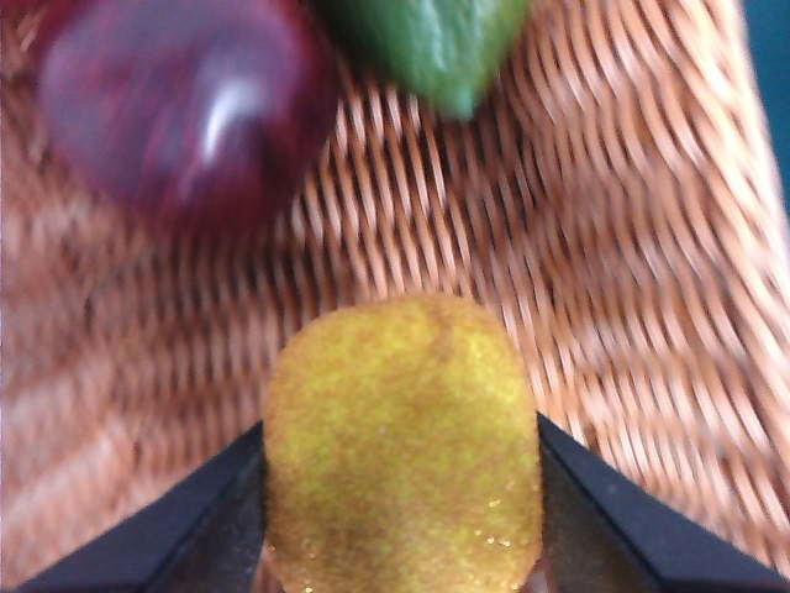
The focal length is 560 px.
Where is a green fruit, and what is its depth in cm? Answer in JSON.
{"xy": [401, 433], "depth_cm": 9.8}
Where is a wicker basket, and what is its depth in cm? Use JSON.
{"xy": [605, 204], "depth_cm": 14.1}
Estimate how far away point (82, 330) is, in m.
0.157
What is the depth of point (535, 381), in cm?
17.2
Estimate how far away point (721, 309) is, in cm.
11.9
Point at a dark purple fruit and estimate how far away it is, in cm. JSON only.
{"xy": [190, 108], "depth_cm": 10.6}
